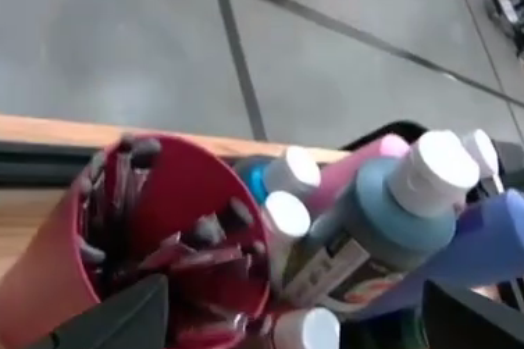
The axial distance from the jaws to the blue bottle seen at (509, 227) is 13.3 cm.
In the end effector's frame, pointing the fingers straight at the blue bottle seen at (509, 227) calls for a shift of 13.0 cm right and 3.0 cm down.
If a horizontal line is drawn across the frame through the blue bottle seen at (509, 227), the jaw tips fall below it.
